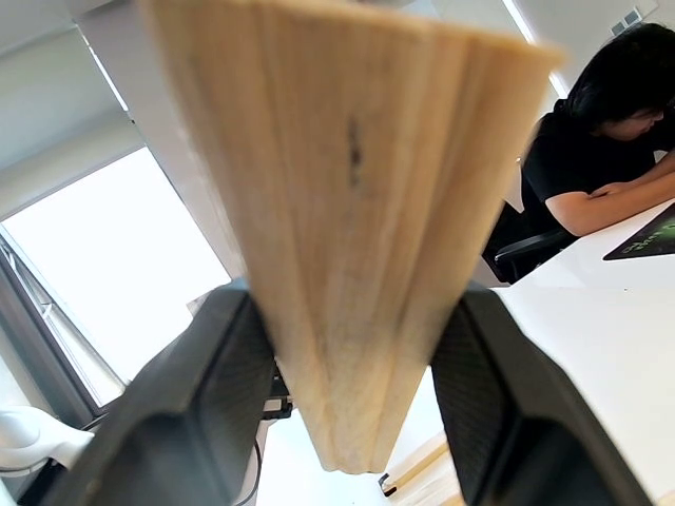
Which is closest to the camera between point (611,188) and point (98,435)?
point (98,435)
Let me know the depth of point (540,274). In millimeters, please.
790
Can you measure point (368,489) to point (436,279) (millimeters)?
452
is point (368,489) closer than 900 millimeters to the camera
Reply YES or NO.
YES
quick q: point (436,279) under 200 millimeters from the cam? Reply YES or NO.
YES
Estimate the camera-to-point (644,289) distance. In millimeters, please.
486
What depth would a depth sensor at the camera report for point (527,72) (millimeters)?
47
